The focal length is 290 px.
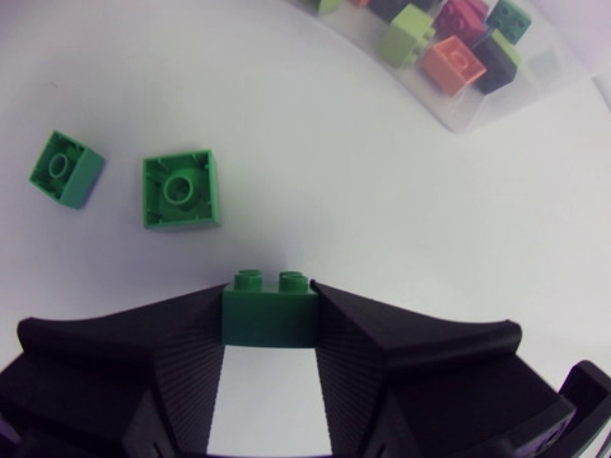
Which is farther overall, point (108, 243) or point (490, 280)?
point (490, 280)

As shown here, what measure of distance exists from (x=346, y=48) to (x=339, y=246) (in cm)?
12.4

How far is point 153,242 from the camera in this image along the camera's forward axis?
128 mm

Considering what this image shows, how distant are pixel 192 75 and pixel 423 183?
146 mm

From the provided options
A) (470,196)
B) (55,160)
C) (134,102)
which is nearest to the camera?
(55,160)

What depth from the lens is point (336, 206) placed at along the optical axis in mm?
144

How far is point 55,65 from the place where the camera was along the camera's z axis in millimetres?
127

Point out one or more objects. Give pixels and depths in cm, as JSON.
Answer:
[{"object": "light green brick", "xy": [181, 190], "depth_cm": 12.2}, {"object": "dark green brick", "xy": [270, 312], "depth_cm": 9.0}, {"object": "smaller green brick", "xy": [66, 168], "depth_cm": 10.6}]

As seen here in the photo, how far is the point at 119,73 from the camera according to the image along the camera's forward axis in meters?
0.134

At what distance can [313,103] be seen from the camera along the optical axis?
14.9 cm

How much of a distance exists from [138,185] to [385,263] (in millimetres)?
133

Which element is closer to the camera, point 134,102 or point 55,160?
point 55,160

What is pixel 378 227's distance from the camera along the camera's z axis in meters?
0.146

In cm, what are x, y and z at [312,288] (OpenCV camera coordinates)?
(0.3, 2.1, 10.4)

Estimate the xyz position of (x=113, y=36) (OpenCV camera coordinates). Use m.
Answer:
(-0.131, -0.136, 0.136)

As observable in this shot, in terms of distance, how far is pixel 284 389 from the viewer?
5.07 inches

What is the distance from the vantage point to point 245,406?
0.125 metres

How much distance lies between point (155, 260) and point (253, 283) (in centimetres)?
6.4
